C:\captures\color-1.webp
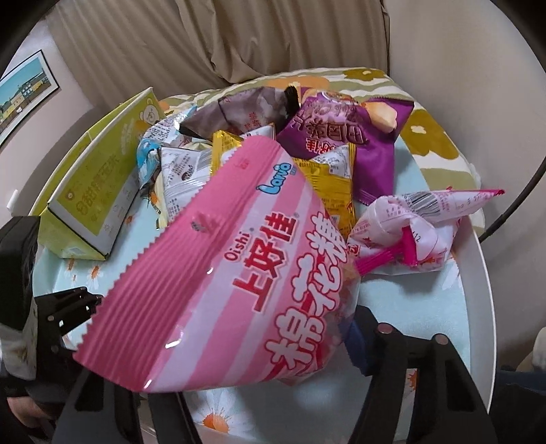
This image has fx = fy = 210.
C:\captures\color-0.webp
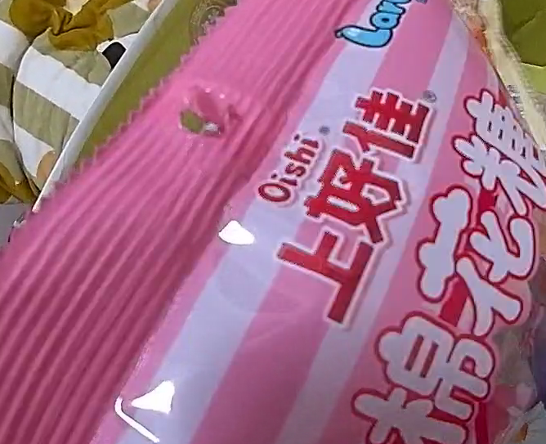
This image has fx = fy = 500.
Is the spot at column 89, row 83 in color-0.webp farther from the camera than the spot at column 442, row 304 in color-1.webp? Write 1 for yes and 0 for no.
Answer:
1
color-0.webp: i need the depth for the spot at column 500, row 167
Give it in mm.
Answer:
77 mm
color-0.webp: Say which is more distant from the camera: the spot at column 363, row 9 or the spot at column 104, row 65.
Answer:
the spot at column 104, row 65
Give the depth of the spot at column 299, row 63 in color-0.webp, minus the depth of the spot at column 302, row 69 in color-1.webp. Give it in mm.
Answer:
-966 mm
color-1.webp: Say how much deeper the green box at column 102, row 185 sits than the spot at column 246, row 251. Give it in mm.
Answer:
148 mm
